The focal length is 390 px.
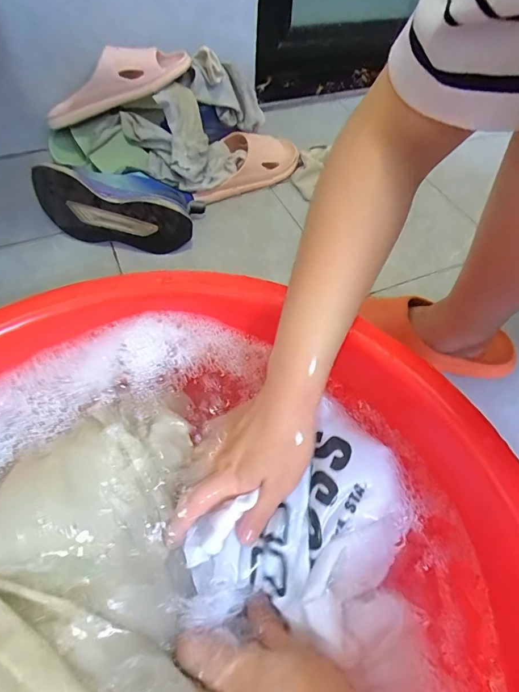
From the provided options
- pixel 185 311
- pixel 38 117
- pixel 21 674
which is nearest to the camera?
pixel 21 674

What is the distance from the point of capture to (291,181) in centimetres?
71.8

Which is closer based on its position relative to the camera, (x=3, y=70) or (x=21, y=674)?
(x=21, y=674)

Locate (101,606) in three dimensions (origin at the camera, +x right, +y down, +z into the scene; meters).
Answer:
(-0.102, 0.168, 0.258)

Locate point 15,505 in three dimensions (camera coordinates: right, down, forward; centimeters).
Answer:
(-17.4, 11.3, 28.4)

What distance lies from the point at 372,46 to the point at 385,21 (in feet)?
0.21

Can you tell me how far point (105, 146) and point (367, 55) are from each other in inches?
30.82

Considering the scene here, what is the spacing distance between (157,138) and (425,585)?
0.71 meters

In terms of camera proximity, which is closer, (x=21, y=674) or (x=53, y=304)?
(x=21, y=674)

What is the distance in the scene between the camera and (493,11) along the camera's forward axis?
181 mm

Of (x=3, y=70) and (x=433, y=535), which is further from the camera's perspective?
(x=3, y=70)

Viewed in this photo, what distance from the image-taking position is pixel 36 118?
2.839 feet

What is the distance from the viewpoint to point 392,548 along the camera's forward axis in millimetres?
290

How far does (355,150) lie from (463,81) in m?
0.08

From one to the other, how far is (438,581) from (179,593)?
181 millimetres

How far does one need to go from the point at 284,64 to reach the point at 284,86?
4.7 cm

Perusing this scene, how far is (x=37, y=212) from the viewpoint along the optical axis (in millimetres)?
660

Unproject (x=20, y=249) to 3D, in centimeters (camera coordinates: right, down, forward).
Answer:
(-38.0, -15.4, 62.5)

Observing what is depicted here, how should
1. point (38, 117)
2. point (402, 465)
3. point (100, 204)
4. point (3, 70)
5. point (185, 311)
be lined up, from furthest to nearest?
point (38, 117) → point (3, 70) → point (100, 204) → point (185, 311) → point (402, 465)

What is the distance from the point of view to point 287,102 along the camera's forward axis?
0.91 m

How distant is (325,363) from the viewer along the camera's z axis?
293mm

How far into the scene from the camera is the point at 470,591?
0.27 meters

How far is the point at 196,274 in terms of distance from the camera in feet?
1.20
